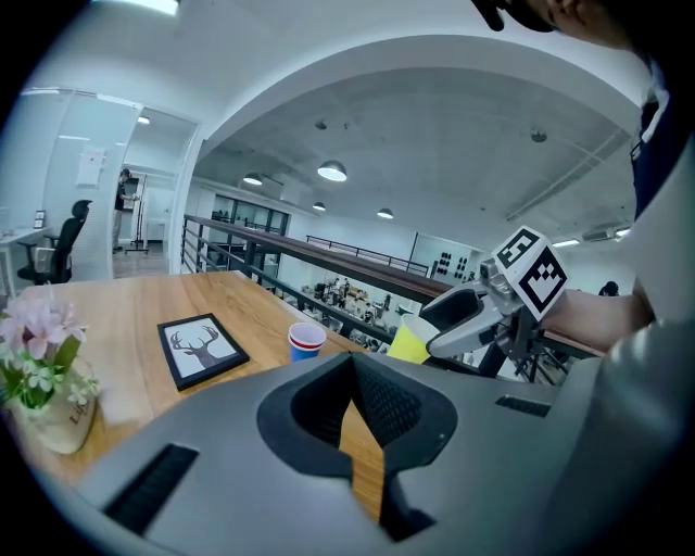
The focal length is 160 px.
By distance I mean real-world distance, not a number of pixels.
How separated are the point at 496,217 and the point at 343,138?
4.889m

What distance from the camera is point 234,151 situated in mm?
3675

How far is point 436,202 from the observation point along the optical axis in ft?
15.176

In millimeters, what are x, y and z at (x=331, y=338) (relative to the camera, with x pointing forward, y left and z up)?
(473, 48, -187)

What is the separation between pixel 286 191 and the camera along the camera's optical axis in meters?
5.239

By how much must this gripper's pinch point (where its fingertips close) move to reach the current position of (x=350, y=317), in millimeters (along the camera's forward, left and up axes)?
(524, -1, -112)

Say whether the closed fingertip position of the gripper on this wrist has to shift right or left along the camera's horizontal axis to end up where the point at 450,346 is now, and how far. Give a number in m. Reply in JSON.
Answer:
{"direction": "right", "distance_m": 0.111}

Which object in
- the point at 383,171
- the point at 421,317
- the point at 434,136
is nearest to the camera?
the point at 421,317

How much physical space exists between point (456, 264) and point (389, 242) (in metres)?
2.650

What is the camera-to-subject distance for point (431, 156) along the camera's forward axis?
292.7 centimetres

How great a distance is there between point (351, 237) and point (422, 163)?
3718 mm

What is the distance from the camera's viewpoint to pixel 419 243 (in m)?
5.754

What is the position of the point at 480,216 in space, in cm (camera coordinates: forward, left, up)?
(413.0, -410.9, 183.7)

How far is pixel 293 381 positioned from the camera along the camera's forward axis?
0.220 ft

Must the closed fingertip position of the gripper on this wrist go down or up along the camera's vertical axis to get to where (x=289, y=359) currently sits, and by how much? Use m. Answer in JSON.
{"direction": "down", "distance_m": 0.140}

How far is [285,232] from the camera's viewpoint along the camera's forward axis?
6.566m

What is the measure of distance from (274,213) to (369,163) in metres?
4.265

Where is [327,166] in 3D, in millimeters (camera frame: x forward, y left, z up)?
(2418, 338, 1805)

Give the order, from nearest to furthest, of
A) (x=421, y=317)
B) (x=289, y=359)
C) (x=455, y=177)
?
(x=421, y=317)
(x=289, y=359)
(x=455, y=177)

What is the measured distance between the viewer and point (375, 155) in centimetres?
346.0

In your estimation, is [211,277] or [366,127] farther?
[366,127]

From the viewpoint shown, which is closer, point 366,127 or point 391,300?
point 366,127

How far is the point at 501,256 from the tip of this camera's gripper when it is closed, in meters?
0.210

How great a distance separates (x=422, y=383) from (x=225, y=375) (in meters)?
0.352

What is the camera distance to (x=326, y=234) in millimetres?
6650

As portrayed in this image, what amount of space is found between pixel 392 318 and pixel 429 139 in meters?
4.663

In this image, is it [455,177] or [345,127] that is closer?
[345,127]
